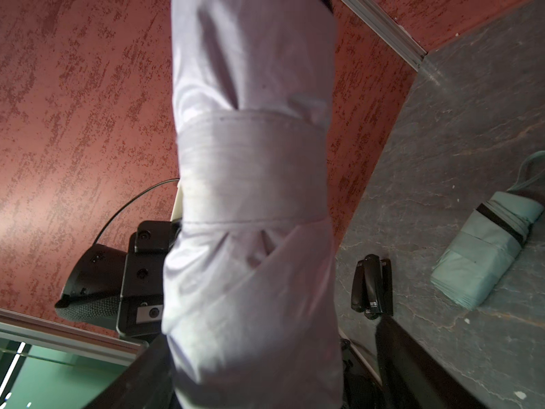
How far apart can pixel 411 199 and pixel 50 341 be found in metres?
0.839

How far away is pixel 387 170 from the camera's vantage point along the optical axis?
0.577 meters

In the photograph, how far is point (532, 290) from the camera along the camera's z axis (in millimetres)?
268

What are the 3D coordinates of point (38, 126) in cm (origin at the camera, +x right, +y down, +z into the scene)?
(-48.5, -15.1, 48.7)

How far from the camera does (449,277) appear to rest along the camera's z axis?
0.322 metres

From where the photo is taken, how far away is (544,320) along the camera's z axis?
0.251 m

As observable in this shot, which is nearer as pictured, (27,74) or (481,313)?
(481,313)

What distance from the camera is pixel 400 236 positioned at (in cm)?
46.5

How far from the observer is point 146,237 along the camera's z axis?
0.166 metres

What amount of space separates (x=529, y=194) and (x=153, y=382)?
46.1cm

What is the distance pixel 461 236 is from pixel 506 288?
7.6 centimetres

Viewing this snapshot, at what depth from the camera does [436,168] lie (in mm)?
452

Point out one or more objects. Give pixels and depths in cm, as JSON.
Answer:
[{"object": "pale green umbrella", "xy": [484, 255], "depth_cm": 29.6}]

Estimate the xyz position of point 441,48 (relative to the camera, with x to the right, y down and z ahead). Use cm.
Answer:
(44.2, -37.7, 57.5)

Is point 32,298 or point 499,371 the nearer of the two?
point 499,371

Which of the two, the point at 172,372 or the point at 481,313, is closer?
the point at 172,372

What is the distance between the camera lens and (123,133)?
1.719 ft

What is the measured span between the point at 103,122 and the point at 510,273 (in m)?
0.761
